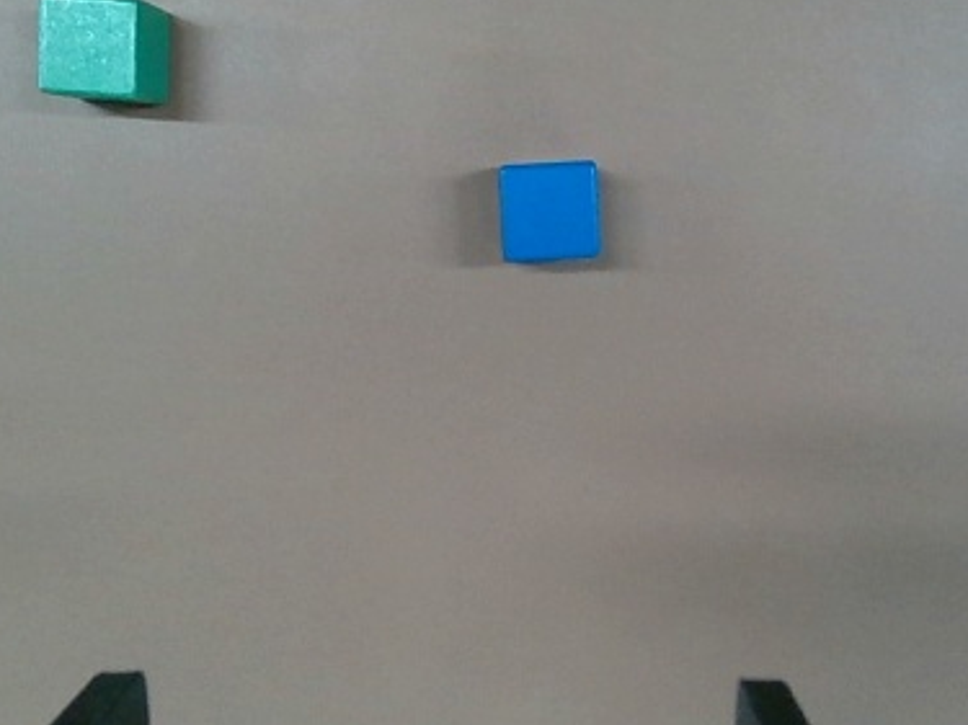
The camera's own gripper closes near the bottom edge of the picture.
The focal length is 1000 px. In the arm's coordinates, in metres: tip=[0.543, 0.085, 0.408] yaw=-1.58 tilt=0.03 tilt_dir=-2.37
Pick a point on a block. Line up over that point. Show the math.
Block: pixel (104, 45)
Going straight down, the gripper lands at: (481, 349)
Gap right in the picture ≈ -0.182 m
Gap up in the picture ≈ 0.161 m
Picture right, in the arm's axes = (cos(yaw), sin(yaw)) = (cos(-1.58), sin(-1.58)) = (-0.009, -1.000)
Picture up, in the arm's axes = (-sin(yaw), cos(yaw)) = (1.000, -0.009)
Move = gap right * picture right + gap up * picture up = -0.182 * (-0.009, -1.000) + 0.161 * (1.000, -0.009) = (0.163, 0.181) m
New position = tip + move = (0.543, 0.085) + (0.163, 0.181) = (0.706, 0.266) m
Distance to move = sqrt(0.163^2 + 0.181^2) = 0.244 m
Lined up before the move (within 0.02 m)? 0.244 >= 0.02, so no
